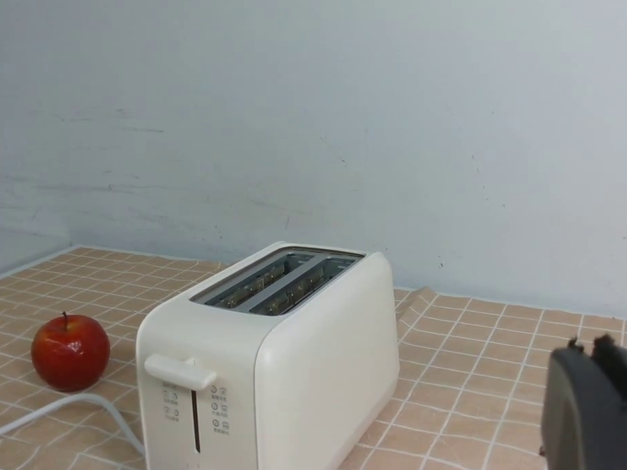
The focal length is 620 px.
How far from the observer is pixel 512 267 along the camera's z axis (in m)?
0.843

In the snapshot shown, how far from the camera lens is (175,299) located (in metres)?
0.489

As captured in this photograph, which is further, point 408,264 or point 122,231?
point 122,231

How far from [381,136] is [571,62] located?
26.8 centimetres

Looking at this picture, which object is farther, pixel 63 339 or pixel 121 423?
pixel 63 339

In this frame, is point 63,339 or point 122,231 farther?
point 122,231

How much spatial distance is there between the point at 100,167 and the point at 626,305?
0.916 m

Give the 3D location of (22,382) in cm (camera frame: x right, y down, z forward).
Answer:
(-33.3, 16.9, 72.9)

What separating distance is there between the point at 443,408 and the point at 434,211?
34.3 centimetres

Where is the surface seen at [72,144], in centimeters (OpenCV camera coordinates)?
(-45.1, -17.0, 119.5)

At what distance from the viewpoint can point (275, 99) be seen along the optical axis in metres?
0.954

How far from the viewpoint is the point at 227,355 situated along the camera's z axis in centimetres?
42.2

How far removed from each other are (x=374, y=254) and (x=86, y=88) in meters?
0.782

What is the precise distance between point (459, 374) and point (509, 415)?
9.1cm

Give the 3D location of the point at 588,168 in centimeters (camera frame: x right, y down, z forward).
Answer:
(34.3, -8.3, 76.1)

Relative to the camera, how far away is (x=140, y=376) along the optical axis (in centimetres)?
46.6

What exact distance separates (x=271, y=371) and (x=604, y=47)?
56.9 cm

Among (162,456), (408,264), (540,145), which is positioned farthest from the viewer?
(408,264)

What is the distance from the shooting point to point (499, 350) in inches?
27.97

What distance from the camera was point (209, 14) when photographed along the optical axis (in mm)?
962

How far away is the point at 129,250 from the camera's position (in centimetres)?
120.6

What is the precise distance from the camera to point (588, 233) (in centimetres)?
78.1

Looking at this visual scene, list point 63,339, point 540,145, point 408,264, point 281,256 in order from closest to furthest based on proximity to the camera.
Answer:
point 281,256 → point 63,339 → point 540,145 → point 408,264
